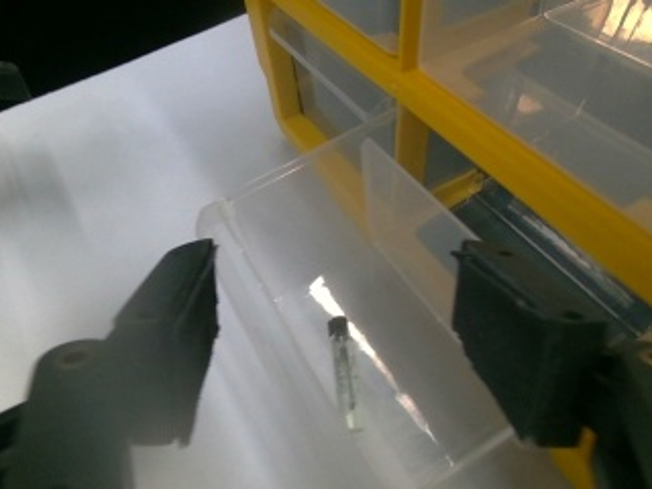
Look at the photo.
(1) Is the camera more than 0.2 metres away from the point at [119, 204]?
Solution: yes
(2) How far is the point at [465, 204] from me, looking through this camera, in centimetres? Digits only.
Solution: 26.2
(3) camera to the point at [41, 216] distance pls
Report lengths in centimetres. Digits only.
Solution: 31.7
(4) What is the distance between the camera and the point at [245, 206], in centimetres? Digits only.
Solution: 17.3
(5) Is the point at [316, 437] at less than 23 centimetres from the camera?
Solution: yes
